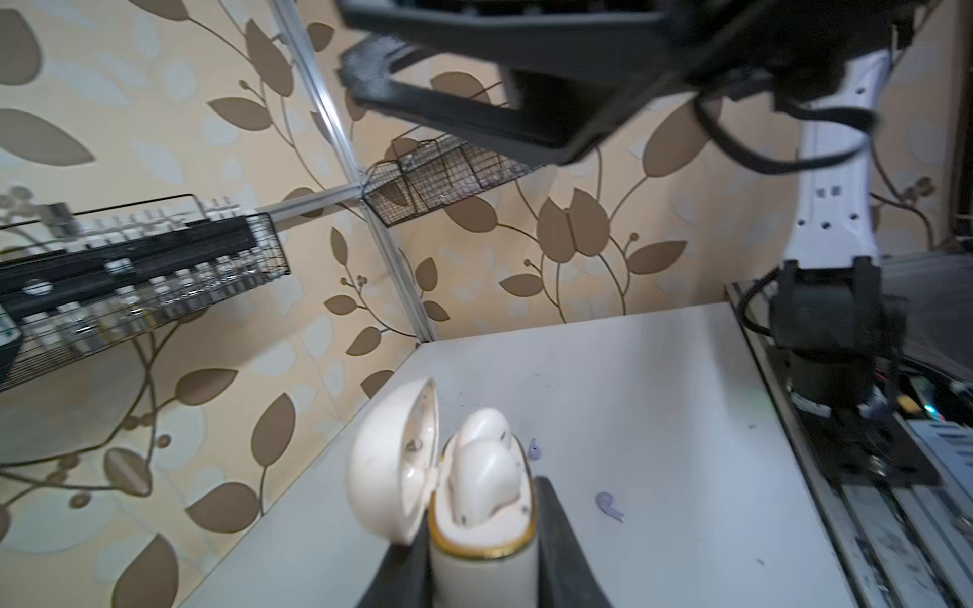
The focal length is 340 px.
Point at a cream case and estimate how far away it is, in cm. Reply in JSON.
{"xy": [471, 484], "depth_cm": 6.9}
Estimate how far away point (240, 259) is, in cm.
45.7
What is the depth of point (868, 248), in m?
0.291
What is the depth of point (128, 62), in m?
0.515
